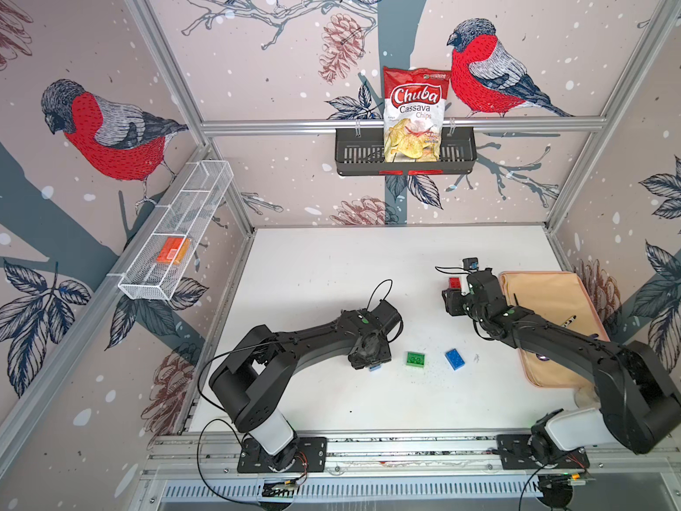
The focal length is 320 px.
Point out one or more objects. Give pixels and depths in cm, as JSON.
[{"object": "white wire shelf", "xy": [153, 269], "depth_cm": 71.6}, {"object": "Chuba cassava chips bag", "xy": [414, 99], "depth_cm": 86.4}, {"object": "black wire basket", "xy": [359, 151], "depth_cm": 96.3}, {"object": "green lego brick", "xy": [415, 359], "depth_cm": 89.4}, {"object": "blue square lego brick", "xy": [455, 359], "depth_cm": 87.7}, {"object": "orange red block", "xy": [172, 250], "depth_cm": 72.3}]
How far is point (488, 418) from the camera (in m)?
0.810
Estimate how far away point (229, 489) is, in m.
0.709
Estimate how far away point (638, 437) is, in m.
0.428
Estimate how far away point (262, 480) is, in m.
0.724
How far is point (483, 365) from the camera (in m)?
0.886
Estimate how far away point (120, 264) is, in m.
0.661
